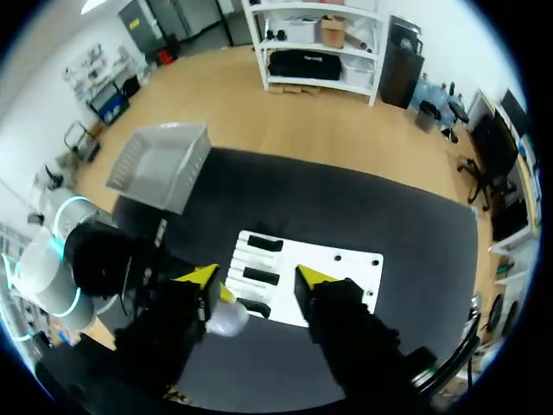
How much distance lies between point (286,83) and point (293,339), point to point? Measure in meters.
2.129m
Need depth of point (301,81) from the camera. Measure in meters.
1.553m
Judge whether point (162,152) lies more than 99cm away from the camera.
No
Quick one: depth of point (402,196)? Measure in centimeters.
33.7cm
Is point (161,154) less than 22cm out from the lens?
No
